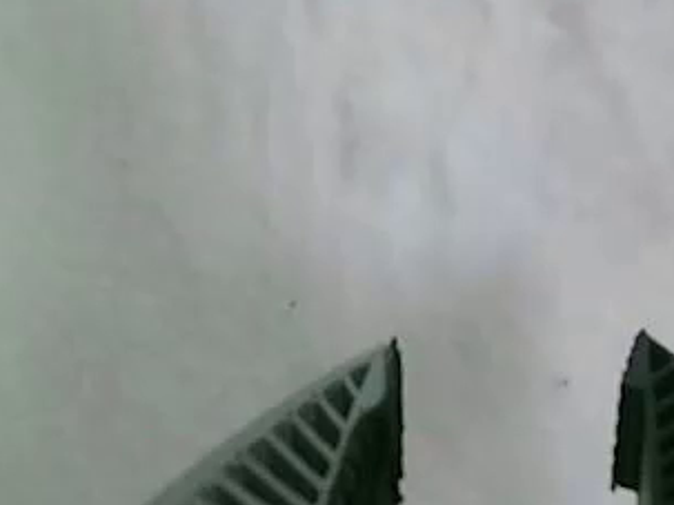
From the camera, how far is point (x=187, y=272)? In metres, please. Looking through the camera, point (x=187, y=272) is about 0.183 metres away.
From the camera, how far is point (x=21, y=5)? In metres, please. Looking through the camera, point (x=21, y=5) is about 0.200 metres away.
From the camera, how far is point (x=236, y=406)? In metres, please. Looking through the camera, point (x=236, y=406) is about 0.179 metres away.
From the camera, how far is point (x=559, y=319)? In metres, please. Looking through the camera, point (x=559, y=319) is about 0.156 metres away.
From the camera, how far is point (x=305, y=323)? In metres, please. Looking through the camera, point (x=305, y=323) is about 0.174 metres away.
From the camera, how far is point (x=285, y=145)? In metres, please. Looking through the camera, point (x=285, y=145) is about 0.176 metres away.
